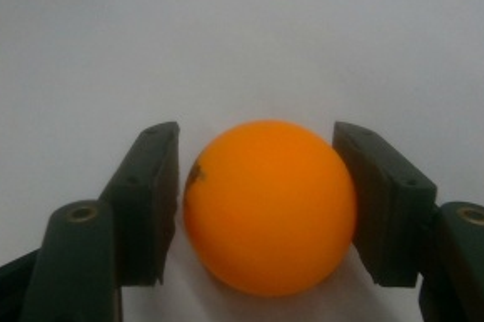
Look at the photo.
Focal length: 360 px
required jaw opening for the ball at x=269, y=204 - 3.5 centimetres
